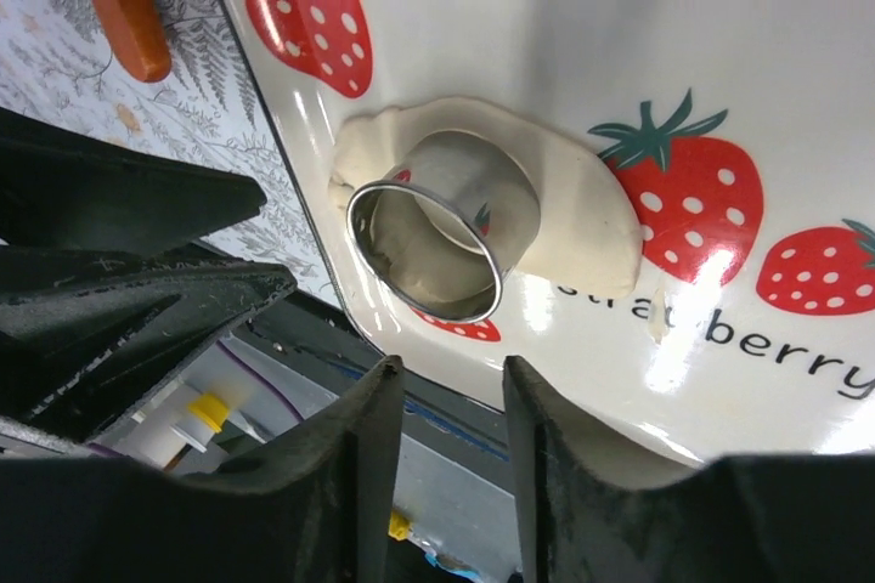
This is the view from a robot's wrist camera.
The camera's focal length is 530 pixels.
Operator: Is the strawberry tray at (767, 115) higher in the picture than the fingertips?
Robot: Yes.
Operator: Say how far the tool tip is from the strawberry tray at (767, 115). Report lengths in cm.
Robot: Distance from the claw tips to the strawberry tray at (767, 115) is estimated at 10.1 centimeters.
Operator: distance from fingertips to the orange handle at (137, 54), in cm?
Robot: The Euclidean distance from the gripper fingertips to the orange handle at (137, 54) is 19.7 centimeters.
